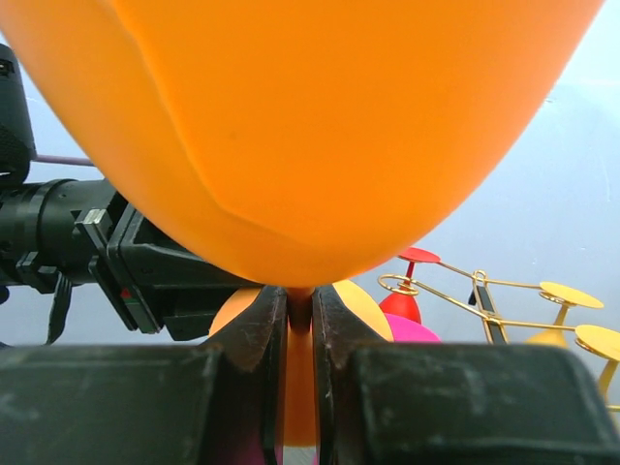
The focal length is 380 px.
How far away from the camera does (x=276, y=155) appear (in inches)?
2.54

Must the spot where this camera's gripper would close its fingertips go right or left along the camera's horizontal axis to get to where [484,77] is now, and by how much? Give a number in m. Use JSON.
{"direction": "right", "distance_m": 0.030}

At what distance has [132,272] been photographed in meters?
0.16

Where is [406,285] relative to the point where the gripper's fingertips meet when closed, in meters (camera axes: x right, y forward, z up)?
(0.127, 0.317, -0.041)

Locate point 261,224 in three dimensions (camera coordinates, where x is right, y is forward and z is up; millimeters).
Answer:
(-9, 75, 3)

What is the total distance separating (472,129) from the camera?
0.07 meters

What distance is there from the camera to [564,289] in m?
0.53

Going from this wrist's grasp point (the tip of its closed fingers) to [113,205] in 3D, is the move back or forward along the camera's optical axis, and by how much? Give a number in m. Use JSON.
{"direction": "forward", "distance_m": 0.023}

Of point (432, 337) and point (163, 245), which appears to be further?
point (432, 337)

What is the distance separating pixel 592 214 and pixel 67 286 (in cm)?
69.6

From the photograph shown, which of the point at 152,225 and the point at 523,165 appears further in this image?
the point at 523,165

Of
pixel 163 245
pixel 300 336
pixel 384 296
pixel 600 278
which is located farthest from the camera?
pixel 384 296

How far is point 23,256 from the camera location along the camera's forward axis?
0.620ft

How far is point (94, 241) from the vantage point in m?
0.16

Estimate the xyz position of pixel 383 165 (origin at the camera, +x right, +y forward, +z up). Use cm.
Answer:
(1.4, 6.7, 1.3)

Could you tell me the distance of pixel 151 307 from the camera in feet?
0.59

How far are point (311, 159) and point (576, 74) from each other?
73.0 cm

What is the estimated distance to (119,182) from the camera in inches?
2.97

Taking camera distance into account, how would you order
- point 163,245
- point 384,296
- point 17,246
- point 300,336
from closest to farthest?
point 300,336, point 163,245, point 17,246, point 384,296

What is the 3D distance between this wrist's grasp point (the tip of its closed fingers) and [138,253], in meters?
0.07

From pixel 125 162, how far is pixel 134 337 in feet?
2.33

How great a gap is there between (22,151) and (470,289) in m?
0.73

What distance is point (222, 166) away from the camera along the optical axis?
0.217 ft

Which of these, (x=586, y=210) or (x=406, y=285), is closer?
(x=406, y=285)

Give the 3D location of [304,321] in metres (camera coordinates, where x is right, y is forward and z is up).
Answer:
(0.000, 0.121, -0.027)

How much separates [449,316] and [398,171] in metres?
0.78

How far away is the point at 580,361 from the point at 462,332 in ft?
2.61
